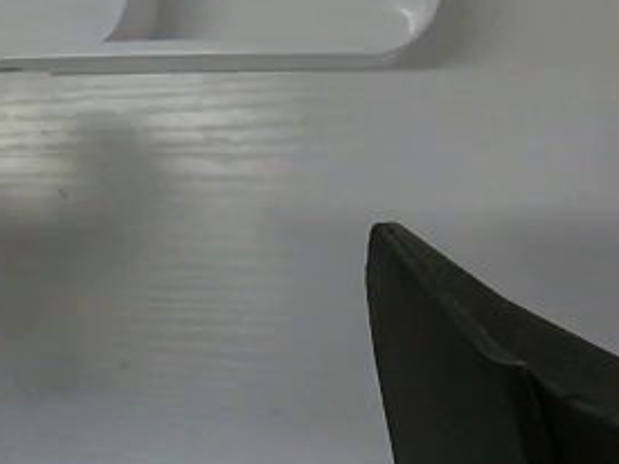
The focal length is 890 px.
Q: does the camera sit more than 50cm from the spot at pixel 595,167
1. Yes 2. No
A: 2
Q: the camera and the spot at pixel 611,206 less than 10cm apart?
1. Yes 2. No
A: 2
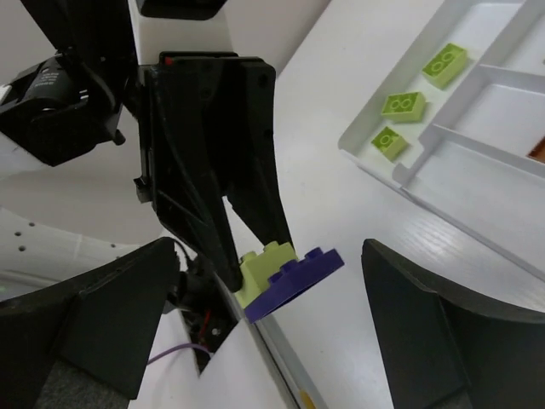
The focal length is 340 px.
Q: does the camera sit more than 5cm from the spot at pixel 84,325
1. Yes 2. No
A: 1
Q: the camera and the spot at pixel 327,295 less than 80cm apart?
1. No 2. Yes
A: 2
